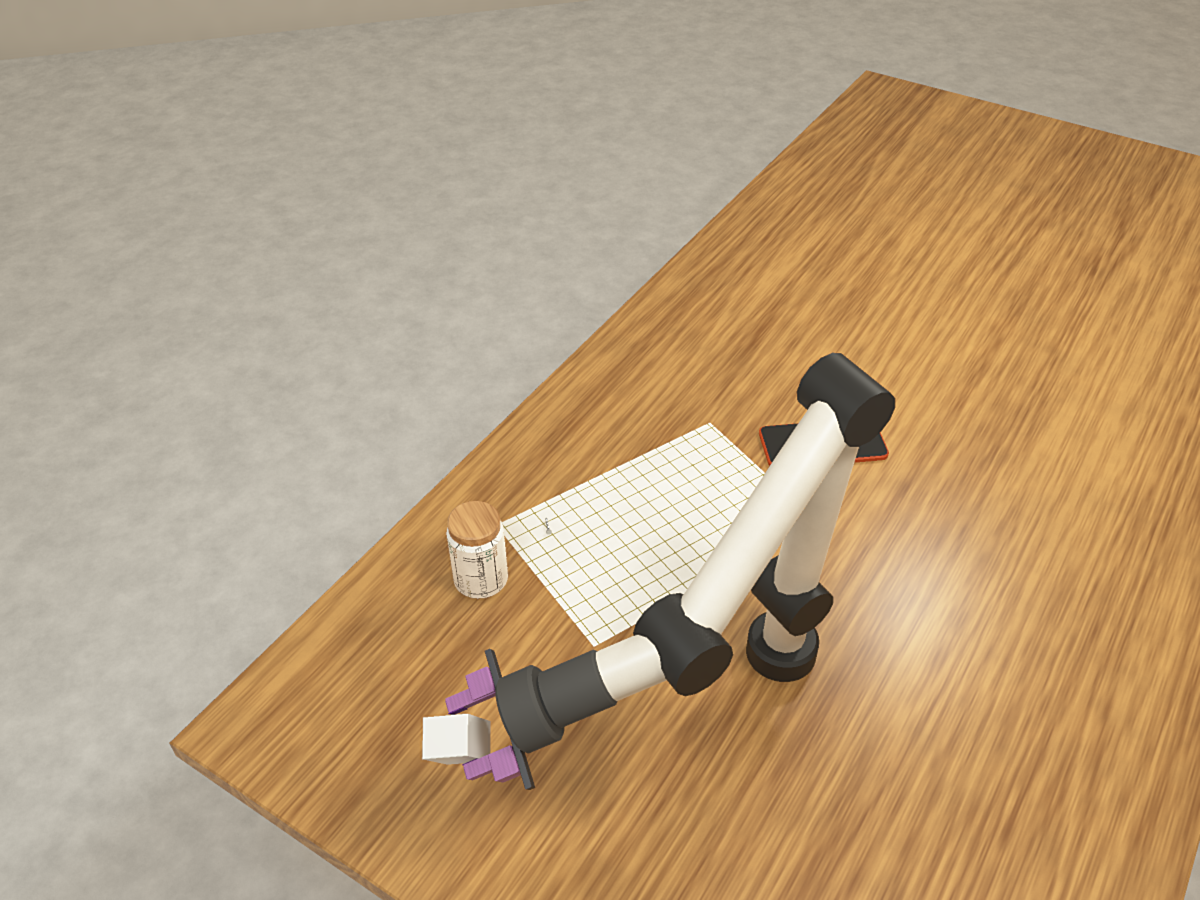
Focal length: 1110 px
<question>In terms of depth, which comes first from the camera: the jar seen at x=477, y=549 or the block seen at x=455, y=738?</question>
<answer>The block.</answer>
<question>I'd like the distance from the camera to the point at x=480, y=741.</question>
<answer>~95.6 cm.</answer>
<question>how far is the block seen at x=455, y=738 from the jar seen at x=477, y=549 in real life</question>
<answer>~31.0 cm.</answer>
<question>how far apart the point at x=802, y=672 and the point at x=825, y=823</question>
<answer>~16.4 cm.</answer>
